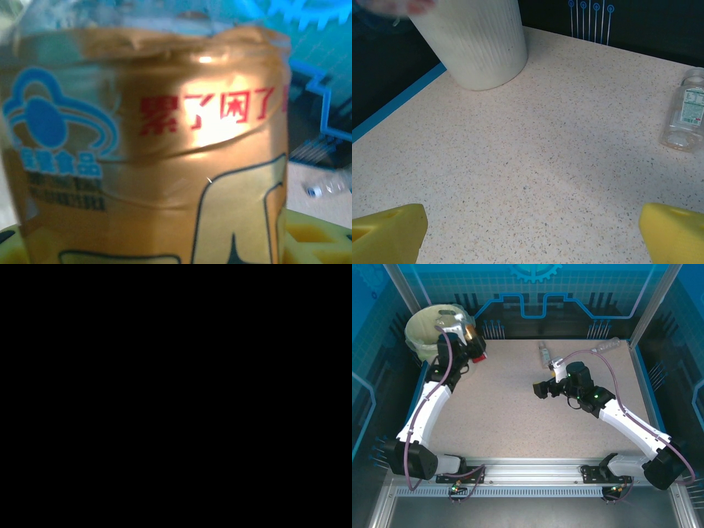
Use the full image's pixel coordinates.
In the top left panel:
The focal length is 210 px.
[INFO] the surface at [294, 76] depth estimate: 48 centimeters
[INFO] the surface at [315, 116] observed depth: 57 centimeters
[INFO] range to the surface at [295, 17]: 38 centimeters
[INFO] front-most of the surface at [321, 235], the surface at [305, 56]: the surface at [321, 235]
[INFO] farthest of the surface at [331, 65] and the surface at [294, 14]: the surface at [331, 65]
[INFO] 3D dist the surface at [331, 65] to the surface at [321, 235]: 52 centimeters
